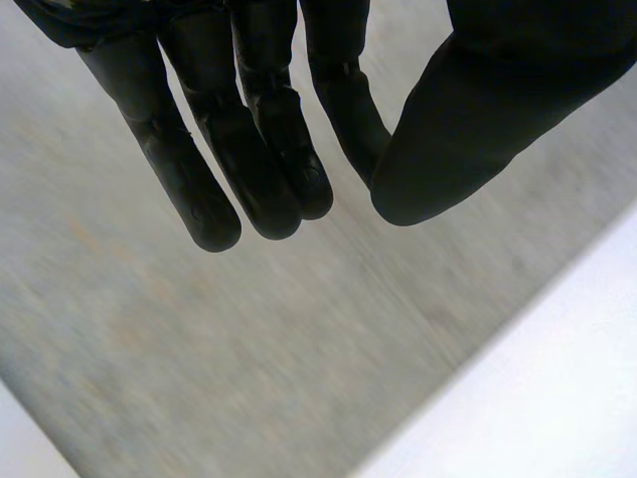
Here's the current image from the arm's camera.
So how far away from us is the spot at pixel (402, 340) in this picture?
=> Approximately 27.0 in.
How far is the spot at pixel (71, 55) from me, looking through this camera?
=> Approximately 25.9 in.
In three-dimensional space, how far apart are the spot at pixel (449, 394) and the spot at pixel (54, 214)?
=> Approximately 28.0 in.
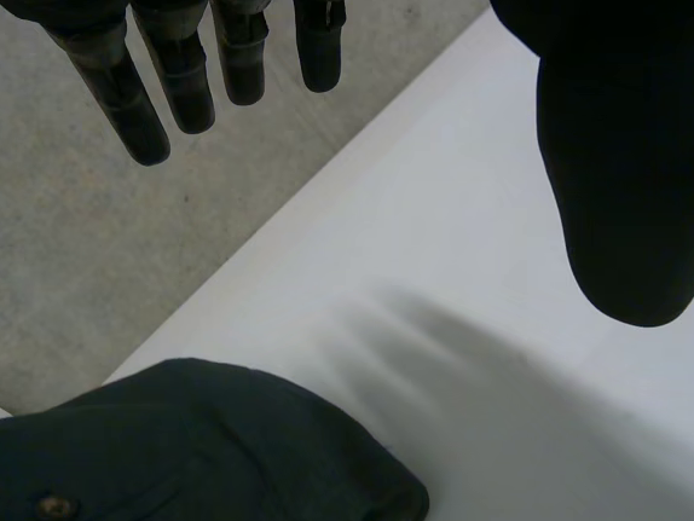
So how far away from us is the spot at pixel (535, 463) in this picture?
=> Approximately 6.6 in.
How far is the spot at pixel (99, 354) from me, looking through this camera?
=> Approximately 24.9 in.
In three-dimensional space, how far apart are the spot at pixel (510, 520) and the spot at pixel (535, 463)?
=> Approximately 0.8 in.
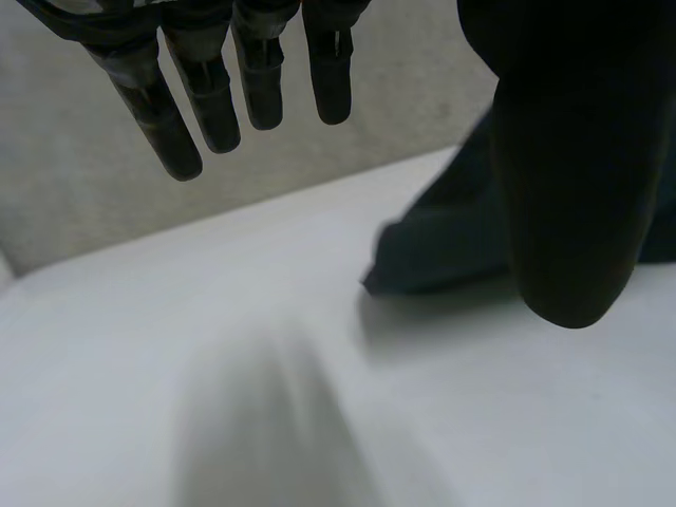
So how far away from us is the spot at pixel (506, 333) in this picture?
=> Approximately 10.5 in.
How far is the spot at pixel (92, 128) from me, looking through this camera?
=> Approximately 24.2 in.
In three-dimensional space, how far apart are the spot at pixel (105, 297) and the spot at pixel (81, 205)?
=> Approximately 10.1 in.
